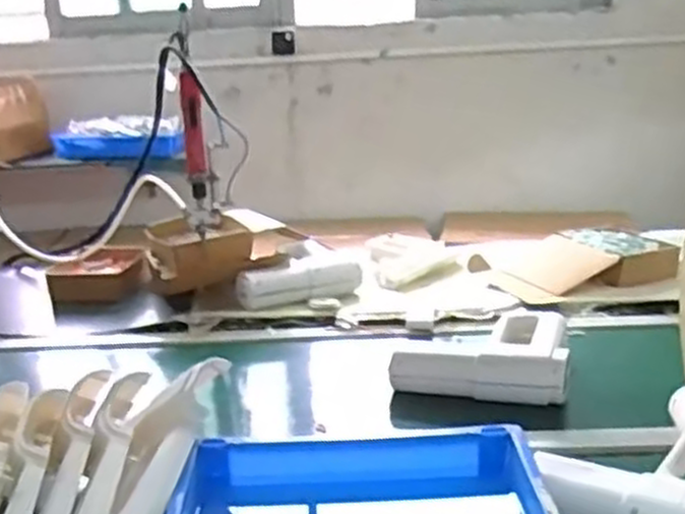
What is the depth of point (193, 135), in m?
1.29
